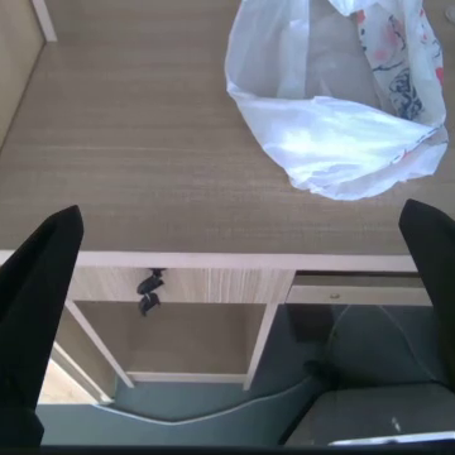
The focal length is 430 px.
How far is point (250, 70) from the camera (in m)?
0.485
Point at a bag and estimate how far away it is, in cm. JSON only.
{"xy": [340, 87], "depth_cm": 51.3}
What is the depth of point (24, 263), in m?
0.099
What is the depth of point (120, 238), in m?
0.400
